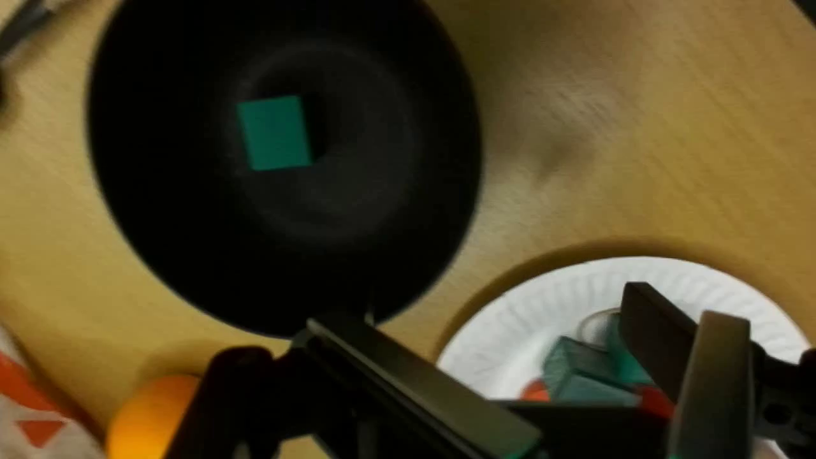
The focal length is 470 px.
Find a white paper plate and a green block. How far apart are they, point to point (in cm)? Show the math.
White paper plate: pixel (494, 354), depth: about 28.2 cm
Green block: pixel (276, 138), depth: about 22.6 cm
Gap across the image: about 16.6 cm
Depth gap = 28.2 - 22.6 = 5.6 cm
Straight-line distance = sqrt(gap across the image^2 + depth gap^2) = sqrt(16.6^2 + 5.6^2) = 17.5 cm
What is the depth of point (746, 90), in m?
0.223
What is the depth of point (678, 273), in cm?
25.1
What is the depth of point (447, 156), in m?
0.223
